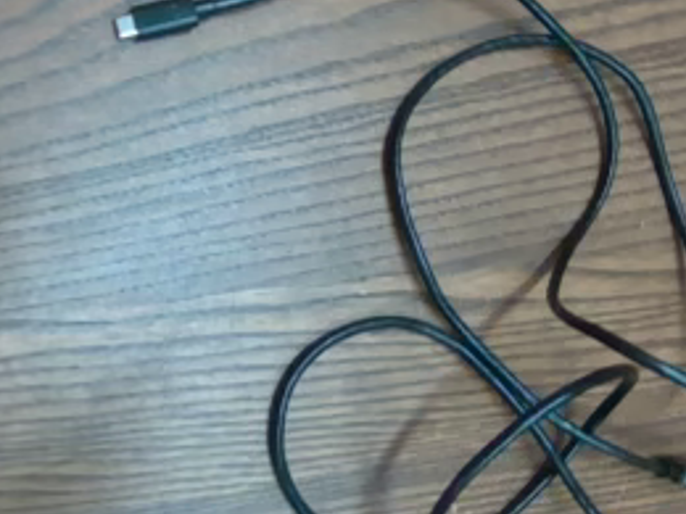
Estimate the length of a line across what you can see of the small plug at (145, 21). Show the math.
Actual span ~ 3.0 cm
Edge pixels: (117, 29), (197, 9)
Span in pixels = sqrt((197 - 117)**2 + (29 - 9)**2) = 82 px
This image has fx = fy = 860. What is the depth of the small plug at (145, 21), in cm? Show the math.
Depth = focal length * actual span / span in pixels = 860 * 3.0 / 82 = 31.5 cm
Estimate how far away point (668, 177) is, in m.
0.373
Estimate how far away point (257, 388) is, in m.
0.321
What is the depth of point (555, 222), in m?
0.359
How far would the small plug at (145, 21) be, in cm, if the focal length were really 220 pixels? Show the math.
Depth = focal length * actual span / span in pixels = 220 * 3.0 / 82 = 8.0 cm
